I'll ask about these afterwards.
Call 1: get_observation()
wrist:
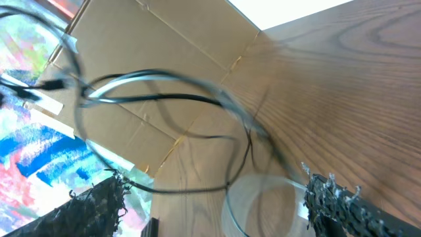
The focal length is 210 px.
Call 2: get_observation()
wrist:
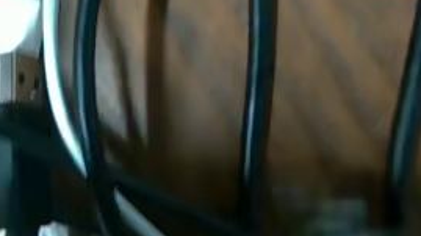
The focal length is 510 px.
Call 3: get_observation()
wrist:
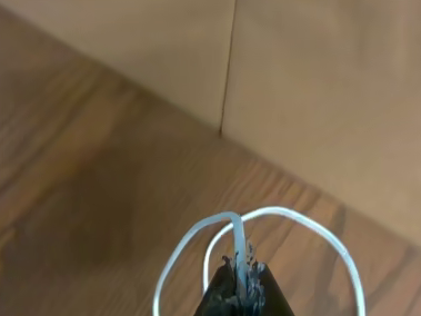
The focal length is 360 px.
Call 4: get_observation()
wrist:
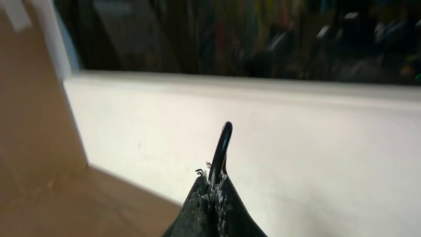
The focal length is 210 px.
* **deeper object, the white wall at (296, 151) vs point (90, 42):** point (90, 42)
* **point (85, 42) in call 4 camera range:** 71.2 centimetres
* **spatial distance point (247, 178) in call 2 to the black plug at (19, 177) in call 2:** 5.1 centimetres
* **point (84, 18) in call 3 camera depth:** 30.5 centimetres
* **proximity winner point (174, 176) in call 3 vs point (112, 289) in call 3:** point (112, 289) in call 3
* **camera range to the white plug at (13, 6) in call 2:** 11.6 centimetres
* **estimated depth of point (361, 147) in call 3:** 23.1 centimetres
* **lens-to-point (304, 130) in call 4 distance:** 36.9 centimetres
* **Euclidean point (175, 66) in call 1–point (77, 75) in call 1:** 38.4 centimetres
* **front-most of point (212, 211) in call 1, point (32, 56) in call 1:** point (212, 211) in call 1
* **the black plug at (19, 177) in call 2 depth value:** 10.5 centimetres
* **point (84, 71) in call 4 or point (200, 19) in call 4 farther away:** point (84, 71) in call 4
